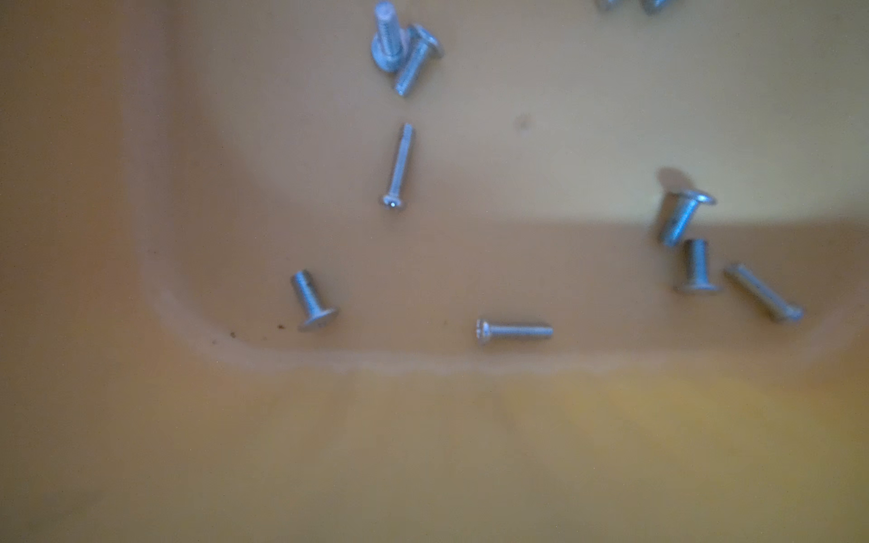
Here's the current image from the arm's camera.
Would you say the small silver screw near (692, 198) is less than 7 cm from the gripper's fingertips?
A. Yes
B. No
B
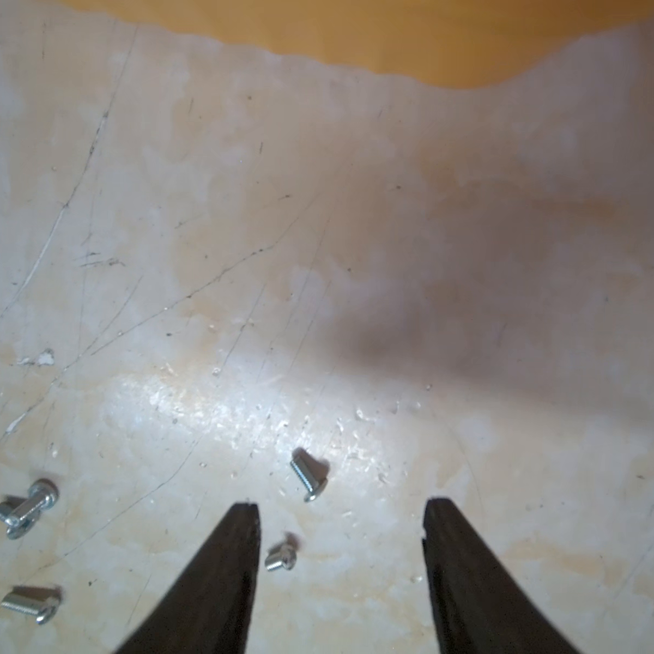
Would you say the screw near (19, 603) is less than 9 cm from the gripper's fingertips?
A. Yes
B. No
B
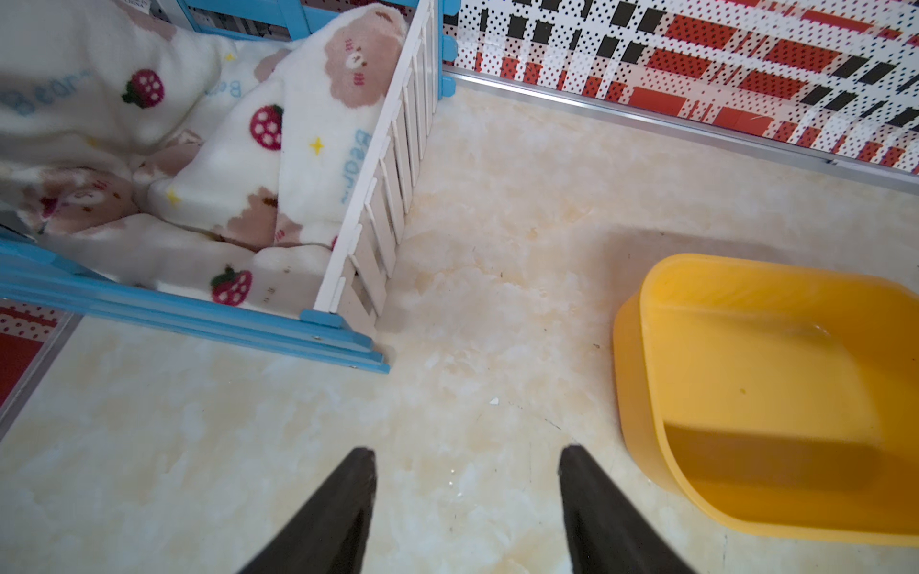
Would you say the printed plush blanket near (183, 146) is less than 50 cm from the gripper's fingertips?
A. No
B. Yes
B
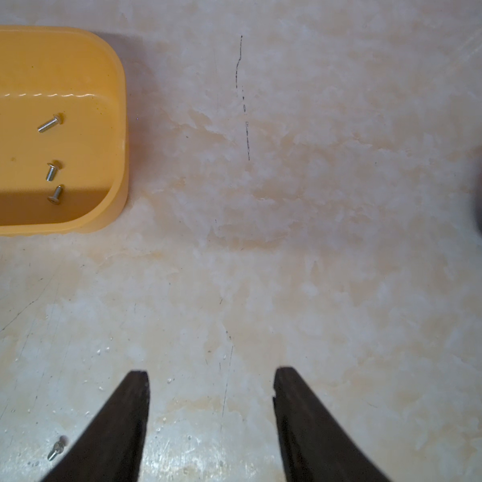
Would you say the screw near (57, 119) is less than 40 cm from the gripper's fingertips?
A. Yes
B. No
A
